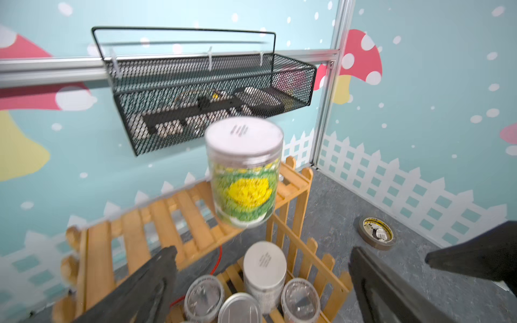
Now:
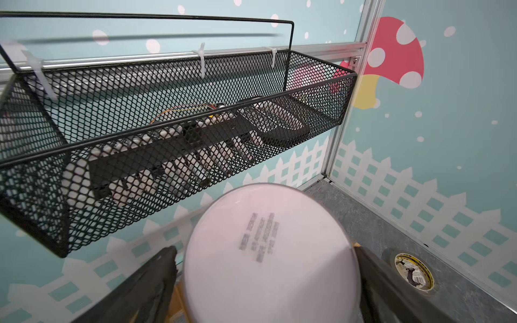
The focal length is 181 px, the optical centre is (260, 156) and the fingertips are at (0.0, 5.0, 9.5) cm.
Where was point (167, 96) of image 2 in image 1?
[186, 83]
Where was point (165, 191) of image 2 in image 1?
[187, 133]
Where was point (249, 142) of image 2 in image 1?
[241, 111]
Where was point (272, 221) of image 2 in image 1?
[244, 127]
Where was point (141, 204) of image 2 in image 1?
[174, 138]
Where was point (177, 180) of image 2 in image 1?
[194, 127]
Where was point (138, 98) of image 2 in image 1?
[167, 83]
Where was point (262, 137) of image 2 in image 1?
[251, 109]
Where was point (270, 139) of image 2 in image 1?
[256, 110]
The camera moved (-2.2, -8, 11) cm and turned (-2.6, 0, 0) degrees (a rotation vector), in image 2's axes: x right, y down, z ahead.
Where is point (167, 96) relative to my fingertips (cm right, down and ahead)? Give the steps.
Same point in image 1: (186, 83)
Lens distortion: small, but non-square pixels can throw off triangulation
Depth ≈ 26.4 cm
Right of the camera ≈ -13.7 cm
Down from the camera ≈ -8.2 cm
From the fingertips = (right, down, depth) - fingertips = (-13.7, -8.2, 26.4) - (0.0, 5.0, 9.5) = (-13.7, -13.2, 16.9) cm
Between the fingers? no
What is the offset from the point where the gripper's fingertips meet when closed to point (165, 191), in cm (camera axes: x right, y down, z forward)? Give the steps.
Same point in image 1: (187, 133)
Lens distortion: small
Corrected for the turn = (187, 133) rotated by (2.6, 0, 0) degrees = (187, 125)
Parallax in y = 125 - 191 = -66 px
Pixels from centre = 125 - 156 = -31 px
Depth = (focal length × move down - pixels from centre × move ahead) / parallax = (181 × (-8) - (-31) × 11) / (-66) = (-1448 - (-341)) / (-66) = -1107 / (-66) = 16.8 cm
Right of the camera ≈ -8.9 cm
Down from the camera ≈ 3.1 cm
From the fingertips = (right, down, depth) - fingertips = (-8.9, 3.1, 16.8) - (0.0, 5.0, 9.5) = (-8.9, -1.9, 7.3) cm
Between the fingers? no
